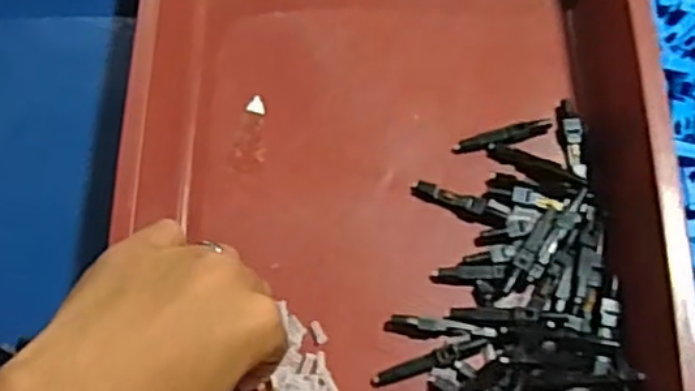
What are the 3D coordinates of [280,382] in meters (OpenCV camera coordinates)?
(-0.034, 0.094, 0.383)

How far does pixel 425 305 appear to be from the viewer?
1.317 feet

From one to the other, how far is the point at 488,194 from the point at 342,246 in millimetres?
83

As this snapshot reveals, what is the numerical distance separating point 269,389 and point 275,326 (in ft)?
0.275

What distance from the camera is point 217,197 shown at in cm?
42.9

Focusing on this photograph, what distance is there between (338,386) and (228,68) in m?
0.198

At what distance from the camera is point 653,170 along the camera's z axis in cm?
38.2

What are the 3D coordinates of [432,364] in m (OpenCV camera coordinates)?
(0.041, 0.084, 0.385)

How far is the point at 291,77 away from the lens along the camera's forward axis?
1.519 feet

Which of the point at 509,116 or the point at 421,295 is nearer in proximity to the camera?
the point at 421,295

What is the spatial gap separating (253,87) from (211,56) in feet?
0.105

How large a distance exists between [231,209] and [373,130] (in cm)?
9.2

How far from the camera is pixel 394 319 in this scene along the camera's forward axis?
39.5cm

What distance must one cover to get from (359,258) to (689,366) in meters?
0.165

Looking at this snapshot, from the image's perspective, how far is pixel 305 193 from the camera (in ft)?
1.431

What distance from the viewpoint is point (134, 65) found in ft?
1.341

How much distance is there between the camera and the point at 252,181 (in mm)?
436

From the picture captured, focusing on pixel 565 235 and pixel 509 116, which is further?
pixel 509 116

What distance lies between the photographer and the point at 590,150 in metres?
0.434

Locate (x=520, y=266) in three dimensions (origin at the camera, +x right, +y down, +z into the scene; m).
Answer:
(0.087, 0.037, 0.400)
